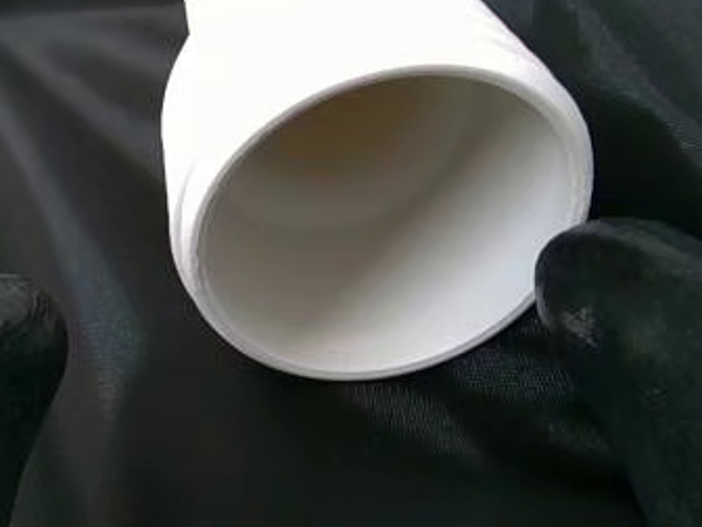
How far away does the spot at 109,268 sit from the point where this was shot? Tell me briefly. Estimated at 0.163 meters.
How far away does the spot at 577,59 sit from the point where this was shot? Tell me briefly. Estimated at 0.145 meters.
How far away does the spot at 264,337 sit from the point where this was shot? Tell me briefly. Estimated at 0.111 meters.
How far away does the spot at 111,469 sit from the point where this was shot? Tell me briefly. Estimated at 0.128 meters.
How far away does the spot at 481,494 sit from the point where this was shot? Tell me briefly. Estimated at 0.109 meters.
How far away does the spot at 345,346 sit from the point where this was shot? Tell me briefly. Estimated at 0.119 meters.
From the camera's point of view, is the spot at 418,210 more than 0.25 meters away? no
What is the Euclidean distance between the spot at 345,346 and the spot at 418,210? Tell me briefly. Around 0.025 meters.
